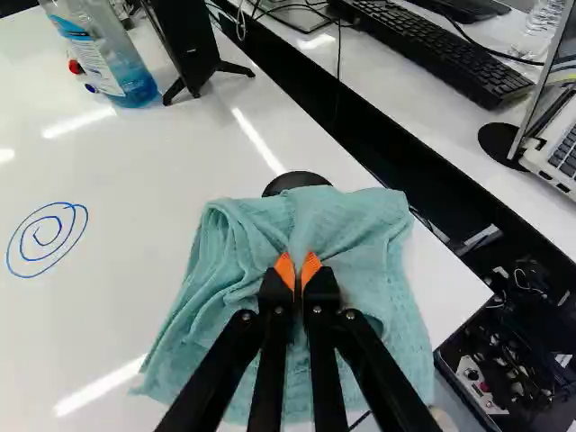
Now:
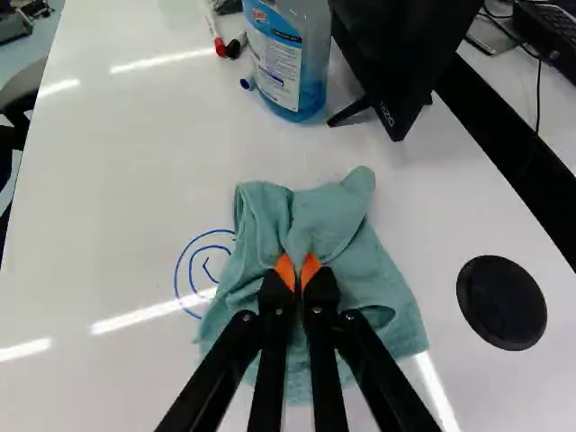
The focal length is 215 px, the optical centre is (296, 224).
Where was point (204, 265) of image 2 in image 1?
[34, 235]
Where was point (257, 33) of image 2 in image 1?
[64, 39]
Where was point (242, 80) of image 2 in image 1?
[85, 85]
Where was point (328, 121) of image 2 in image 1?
[163, 102]
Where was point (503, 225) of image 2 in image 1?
[306, 148]
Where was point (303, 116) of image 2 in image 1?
[139, 102]
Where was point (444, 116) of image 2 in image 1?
[266, 85]
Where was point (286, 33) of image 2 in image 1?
[76, 31]
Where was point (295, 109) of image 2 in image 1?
[122, 94]
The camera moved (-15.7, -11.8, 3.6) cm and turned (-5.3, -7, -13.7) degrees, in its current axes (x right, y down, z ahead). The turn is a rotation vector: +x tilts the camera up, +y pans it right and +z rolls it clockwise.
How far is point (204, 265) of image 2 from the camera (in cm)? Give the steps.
In image 1: (34, 235)
Lens distortion: too large to triangulate
Estimated depth ~ 22.5 cm
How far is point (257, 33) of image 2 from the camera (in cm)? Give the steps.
In image 1: (64, 39)
Lens distortion: too large to triangulate
Estimated depth ~ 22.5 cm
